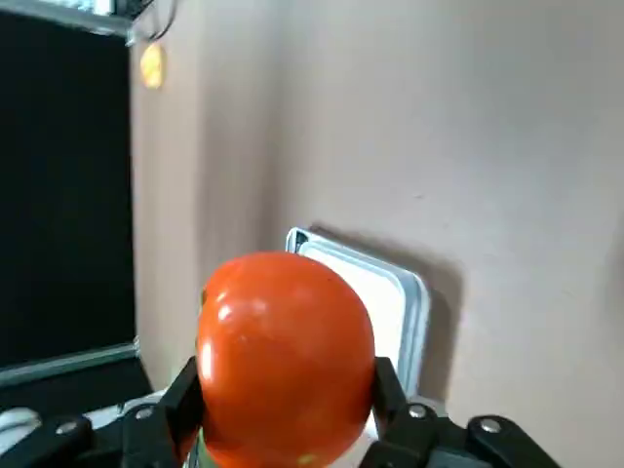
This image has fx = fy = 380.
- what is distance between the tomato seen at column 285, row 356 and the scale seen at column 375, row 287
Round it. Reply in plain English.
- It comes to 20 centimetres.
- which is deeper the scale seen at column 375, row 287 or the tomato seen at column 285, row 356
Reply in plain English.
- The scale, I'd say.
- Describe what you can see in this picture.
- A black gripper is holding a shiny red-orange tomato close to the camera. Behind it, a silver-edged object with a pale top rests on a plain beige surface. A large black panel with a grey edge is on the left, with a small yellow object near the top.
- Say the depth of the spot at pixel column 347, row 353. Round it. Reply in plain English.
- Approximately 12 centimetres.
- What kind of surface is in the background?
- A plain beige surface
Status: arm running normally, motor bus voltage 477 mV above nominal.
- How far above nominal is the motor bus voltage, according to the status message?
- 477 mV
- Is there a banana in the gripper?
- No, there isn't.
